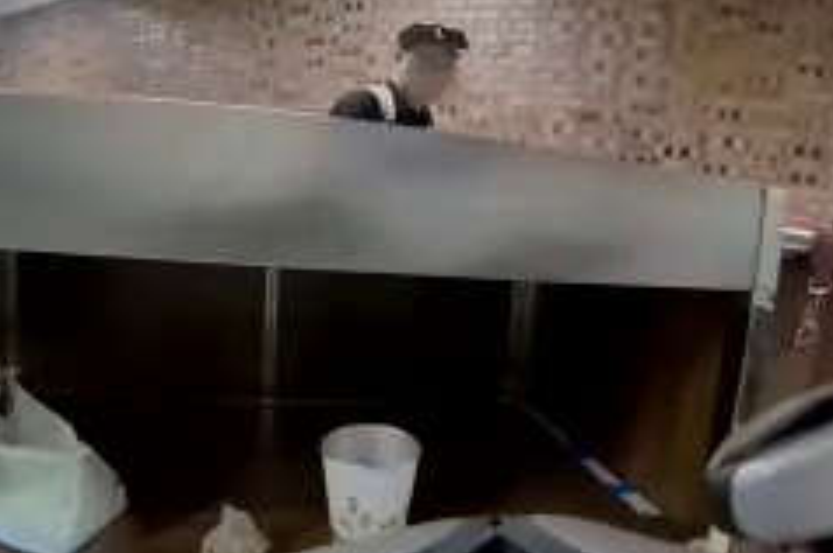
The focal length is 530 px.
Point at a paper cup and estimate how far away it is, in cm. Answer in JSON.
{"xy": [369, 477], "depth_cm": 35.0}
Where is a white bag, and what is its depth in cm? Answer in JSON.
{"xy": [36, 491], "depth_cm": 30.2}
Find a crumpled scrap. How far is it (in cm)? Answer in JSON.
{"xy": [236, 540], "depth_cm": 34.2}
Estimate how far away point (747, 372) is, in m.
0.383
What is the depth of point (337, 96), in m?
2.473
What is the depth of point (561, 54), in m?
2.251
